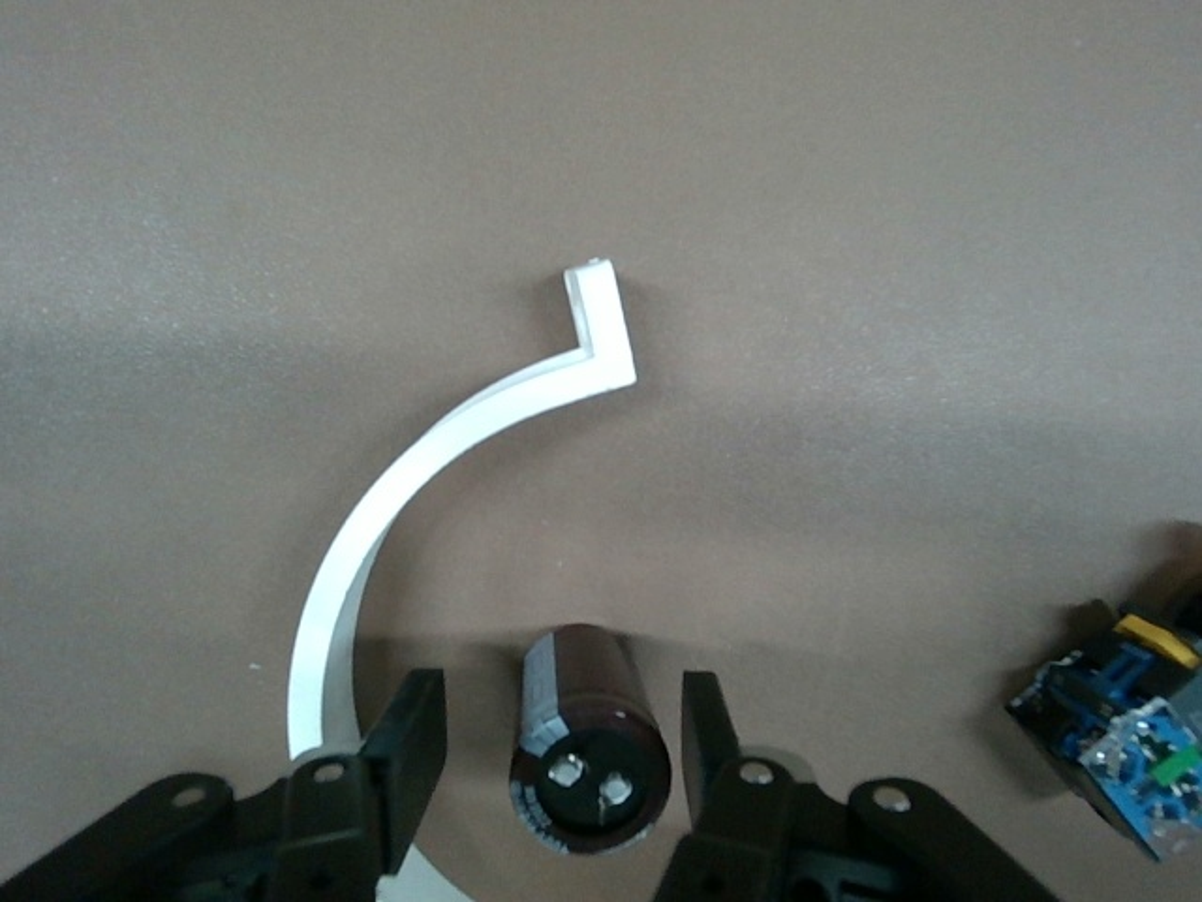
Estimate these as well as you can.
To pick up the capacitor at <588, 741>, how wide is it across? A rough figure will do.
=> 1 in
